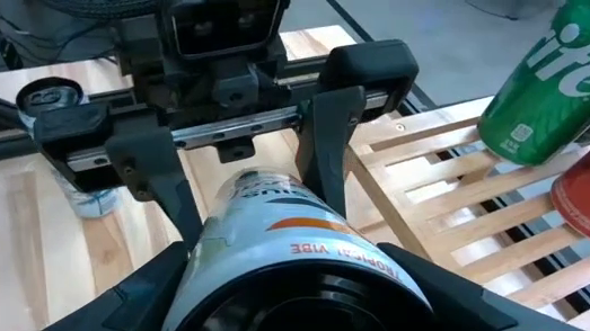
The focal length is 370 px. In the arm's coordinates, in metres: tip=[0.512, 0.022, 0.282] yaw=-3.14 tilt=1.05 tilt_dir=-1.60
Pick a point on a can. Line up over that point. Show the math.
Can: at (285, 243)
Spot straight below the gripper: (296, 261)
Gap right in the picture: about -0.007 m
Gap up in the picture: about -0.017 m (measured in the arm's xy plane; from this camera angle, the point appears above the landing spot)
Picture right, in the arm's axes = (cos(yaw), sin(yaw)) = (cos(-3.14), sin(-3.14)) = (-1.000, -0.002)
Picture up, in the arm's axes = (-sin(yaw), cos(yaw)) = (0.002, -1.000)
Move = gap right * picture right + gap up * picture up = -0.007 * (-1.000, -0.002) + (-0.017) * (0.002, -1.000) = (0.007, 0.017) m
New position = tip + move = (0.512, 0.022) + (0.007, 0.017) = (0.519, 0.039) m
Length of the move = sqrt(0.007^2 + 0.017^2) = 0.018 m
Lined up already (within 0.02 m)? 0.018 < 0.02, so yes
